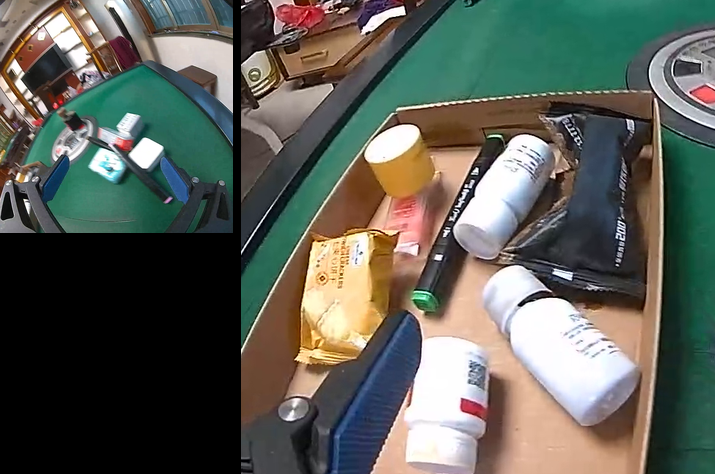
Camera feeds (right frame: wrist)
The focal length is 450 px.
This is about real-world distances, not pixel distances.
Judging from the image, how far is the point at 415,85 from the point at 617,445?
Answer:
399 millimeters.
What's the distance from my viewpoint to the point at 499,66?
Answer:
433 millimeters.
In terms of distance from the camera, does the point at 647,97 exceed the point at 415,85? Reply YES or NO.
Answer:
NO.
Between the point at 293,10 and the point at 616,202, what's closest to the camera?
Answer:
The point at 616,202.
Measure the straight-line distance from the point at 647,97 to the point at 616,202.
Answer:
94 millimeters.
